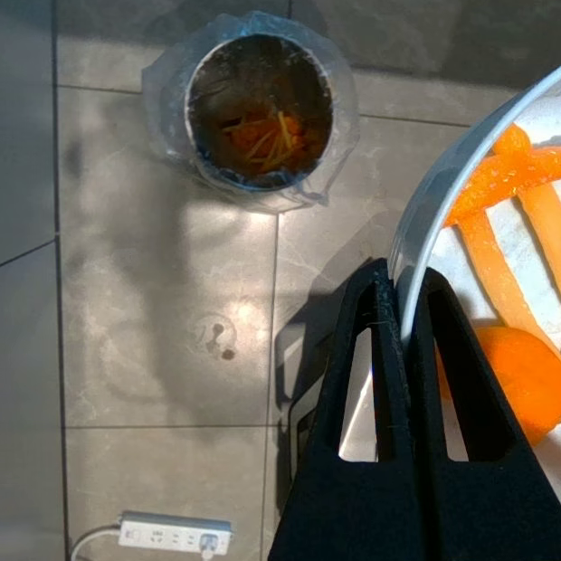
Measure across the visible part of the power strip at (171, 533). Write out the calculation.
Actual size ≈ 20.8 cm
Endpoints: (120, 528), (230, 539)
Size in the image = √((230 − 120)² + (539 − 528)²) = 111 px
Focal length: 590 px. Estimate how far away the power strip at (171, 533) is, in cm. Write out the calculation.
Distance = focal length × actual size ÷ size in the image = 590 × 20.8 ÷ 111 = 110.6 cm
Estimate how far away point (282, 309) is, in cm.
109.5
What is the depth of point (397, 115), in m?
1.054
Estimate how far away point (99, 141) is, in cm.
95.7
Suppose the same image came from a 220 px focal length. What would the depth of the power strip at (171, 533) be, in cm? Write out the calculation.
Distance = focal length × actual size ÷ size in the image = 220 × 20.8 ÷ 111 = 41.2 cm
